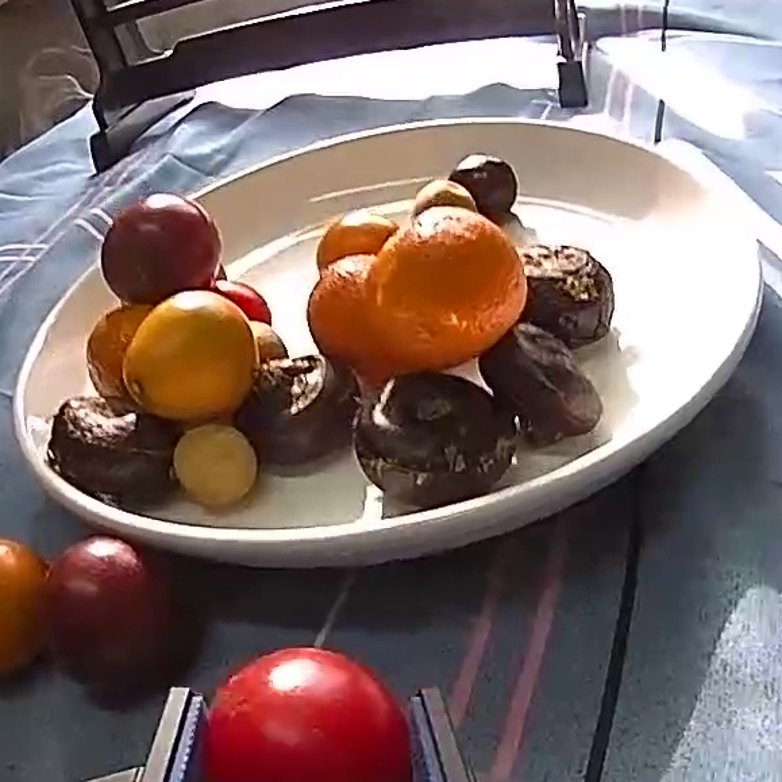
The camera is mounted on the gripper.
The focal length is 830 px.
Give your best guess for how wide the orange at column 449, row 288 is.
(A) 2.7 inches
(B) 1.6 inches
Answer: B
Tell me the distance between the orange at column 449, row 288 and the white plate at column 674, row 245.
(A) 8.5 inches
(B) 4.6 inches
Answer: B
